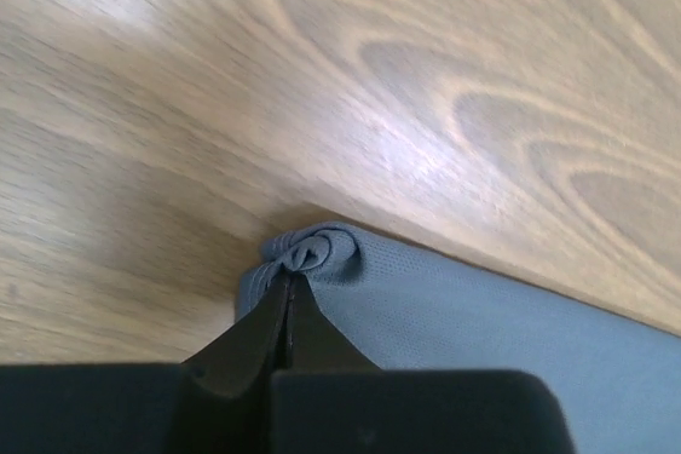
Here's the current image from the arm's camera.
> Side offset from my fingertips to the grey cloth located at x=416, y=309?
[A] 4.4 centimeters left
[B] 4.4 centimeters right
[B] 4.4 centimeters right
